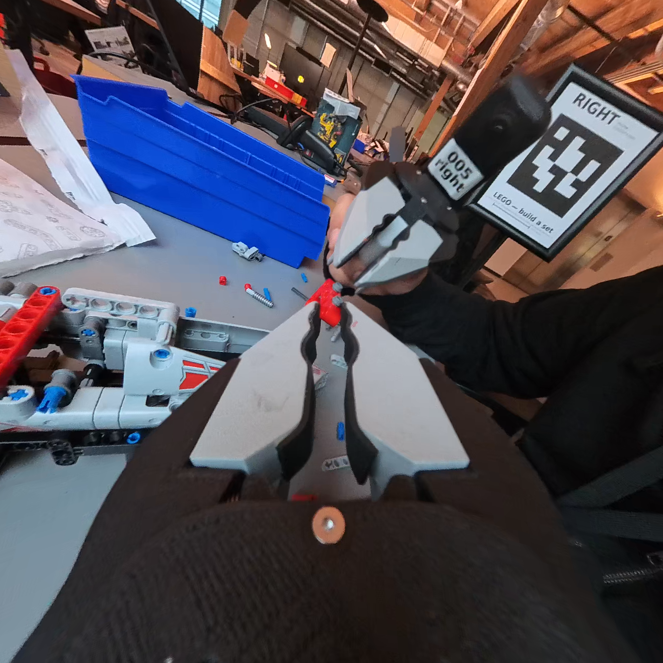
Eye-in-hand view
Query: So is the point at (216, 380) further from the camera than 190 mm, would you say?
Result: No.
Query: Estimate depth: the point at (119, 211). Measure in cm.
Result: 28.5 cm.
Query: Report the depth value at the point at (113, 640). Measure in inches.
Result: 1.5 in.
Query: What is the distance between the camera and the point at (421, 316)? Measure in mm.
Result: 359 mm.
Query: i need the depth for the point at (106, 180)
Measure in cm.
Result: 33.1 cm.
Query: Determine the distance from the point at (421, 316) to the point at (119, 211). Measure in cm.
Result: 35.6 cm.
